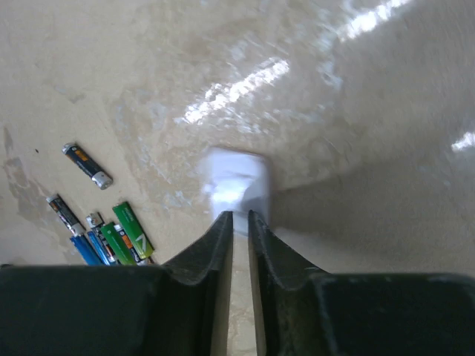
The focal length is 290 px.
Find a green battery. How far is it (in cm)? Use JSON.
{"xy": [128, 219], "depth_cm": 20.3}
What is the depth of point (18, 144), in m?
0.257
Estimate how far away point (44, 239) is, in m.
0.319
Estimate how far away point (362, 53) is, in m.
0.100
